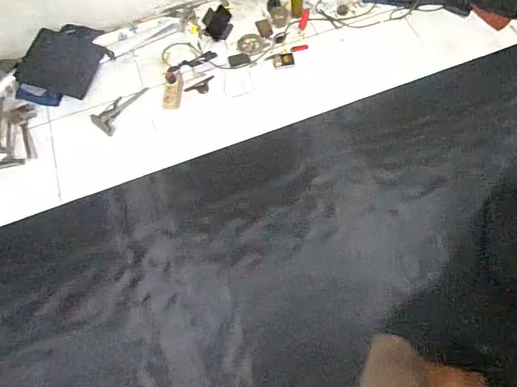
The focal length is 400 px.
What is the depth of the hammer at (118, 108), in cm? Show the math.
Opposite edges: (145, 87), (107, 136)
Actual size across the view ≈ 25.5 cm
Size in pixels = √((145 - 107)² + (136 - 87)²) = 62 px
Distance from the camera = focal length × actual size / size in pixels = 400 × 25.5 / 62 = 164.5 cm
